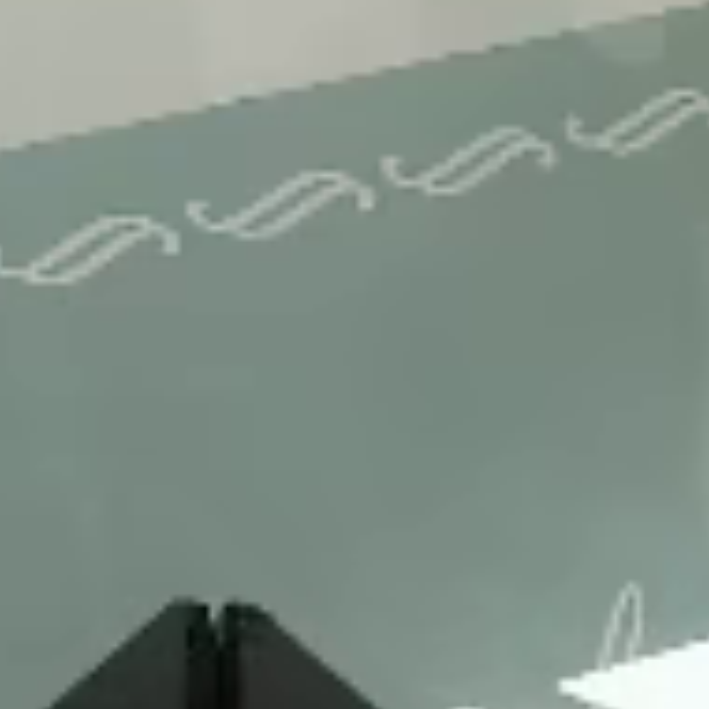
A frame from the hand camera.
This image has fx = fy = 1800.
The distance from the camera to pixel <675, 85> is 32.6 centimetres.
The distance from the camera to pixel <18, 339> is 28.8 centimetres.
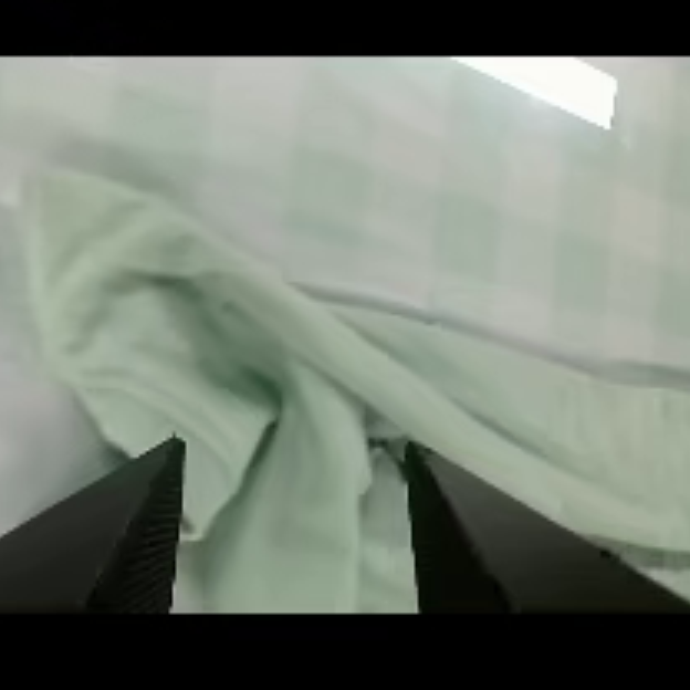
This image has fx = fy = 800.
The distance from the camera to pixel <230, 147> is 33.3 centimetres.
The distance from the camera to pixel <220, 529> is 32.0 centimetres.
